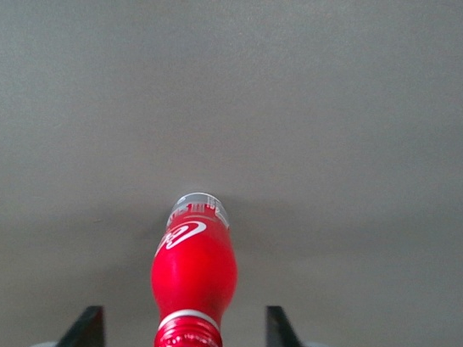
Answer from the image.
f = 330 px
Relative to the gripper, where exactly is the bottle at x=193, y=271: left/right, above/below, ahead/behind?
6 mm to the right; 21 mm up; 3 mm forward.
